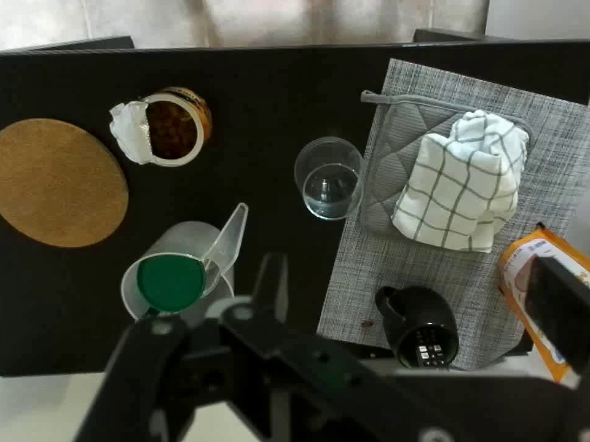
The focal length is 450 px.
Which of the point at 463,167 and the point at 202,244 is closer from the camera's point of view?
the point at 463,167

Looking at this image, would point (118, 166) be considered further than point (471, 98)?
Yes

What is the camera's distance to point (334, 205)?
59.2 cm

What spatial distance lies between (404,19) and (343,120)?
744mm

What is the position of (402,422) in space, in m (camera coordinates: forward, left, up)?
(0.070, -0.017, -0.032)

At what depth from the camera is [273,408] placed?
9.8 cm

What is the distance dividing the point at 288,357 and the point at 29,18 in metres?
1.413

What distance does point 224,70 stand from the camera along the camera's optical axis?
1.856 ft

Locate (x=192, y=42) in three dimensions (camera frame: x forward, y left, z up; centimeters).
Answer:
(120.8, 26.8, 47.3)

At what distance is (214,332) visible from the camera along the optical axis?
4.53 inches

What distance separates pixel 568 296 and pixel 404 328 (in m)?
0.522

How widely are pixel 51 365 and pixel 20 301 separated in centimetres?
13.3

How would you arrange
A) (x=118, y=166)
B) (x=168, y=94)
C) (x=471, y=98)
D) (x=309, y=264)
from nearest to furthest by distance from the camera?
1. (x=168, y=94)
2. (x=471, y=98)
3. (x=118, y=166)
4. (x=309, y=264)

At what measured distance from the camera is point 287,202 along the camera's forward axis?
64.1 centimetres

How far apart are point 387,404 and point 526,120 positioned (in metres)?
0.605

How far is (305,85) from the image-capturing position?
0.571 metres

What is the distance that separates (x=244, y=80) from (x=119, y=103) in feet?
0.535

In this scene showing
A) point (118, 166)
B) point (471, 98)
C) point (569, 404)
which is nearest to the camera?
point (569, 404)

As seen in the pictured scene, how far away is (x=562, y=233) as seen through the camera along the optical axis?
651 mm

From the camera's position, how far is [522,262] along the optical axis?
2.095ft

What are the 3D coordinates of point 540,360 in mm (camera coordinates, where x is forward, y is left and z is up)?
(761, -427, -242)

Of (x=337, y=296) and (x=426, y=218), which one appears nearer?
(x=426, y=218)

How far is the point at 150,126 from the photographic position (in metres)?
0.547
